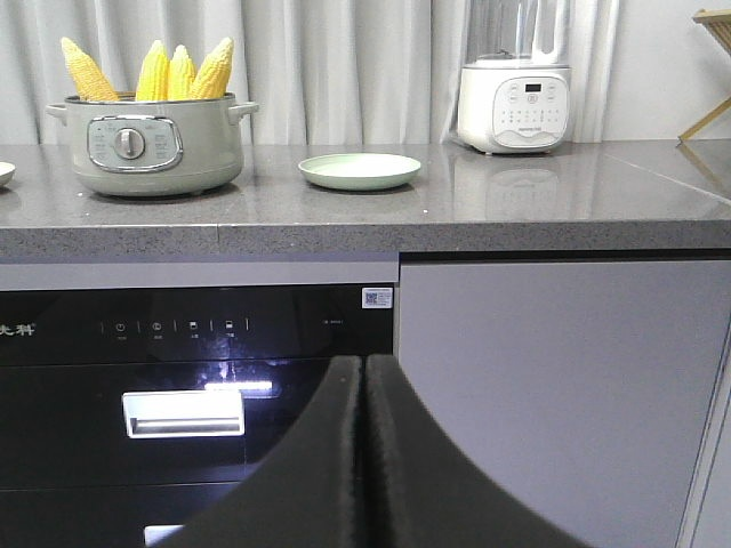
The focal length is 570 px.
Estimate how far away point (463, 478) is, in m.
0.07
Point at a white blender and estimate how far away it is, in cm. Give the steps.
Location: (516, 73)
Opposite edges: (462, 77), (569, 77)
Size in pixels = 569 - 462 = 107 px
True size ~ 21.3 cm
Depth = focal length * true size / size in pixels = 570 * 21.3 / 107 = 113.5 cm
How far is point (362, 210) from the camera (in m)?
0.79
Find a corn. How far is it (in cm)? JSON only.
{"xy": [93, 85], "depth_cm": 90.5}
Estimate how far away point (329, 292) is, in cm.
77.2
